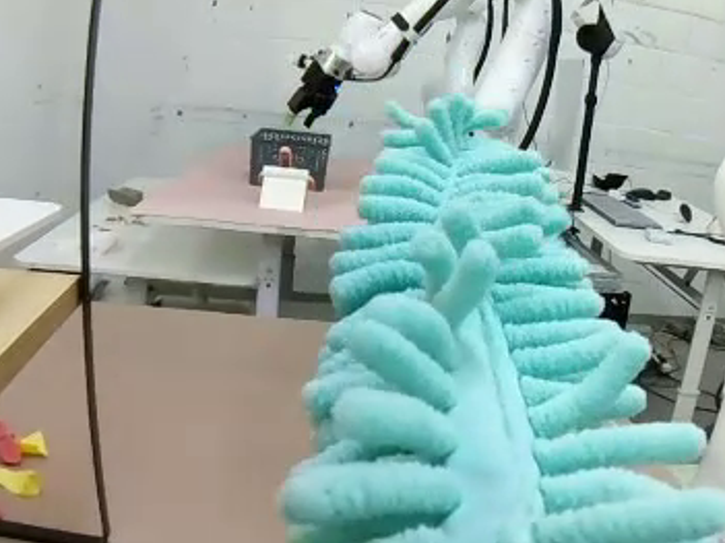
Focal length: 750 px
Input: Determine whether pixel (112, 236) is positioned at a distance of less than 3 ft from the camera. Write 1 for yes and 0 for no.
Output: 0
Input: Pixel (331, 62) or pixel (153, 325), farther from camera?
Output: It's pixel (331, 62).
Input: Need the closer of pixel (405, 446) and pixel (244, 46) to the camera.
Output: I'd say pixel (405, 446).
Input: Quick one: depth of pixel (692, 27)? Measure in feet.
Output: About 10.7 ft.
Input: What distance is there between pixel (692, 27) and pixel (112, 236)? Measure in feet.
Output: That's roughly 9.3 ft.
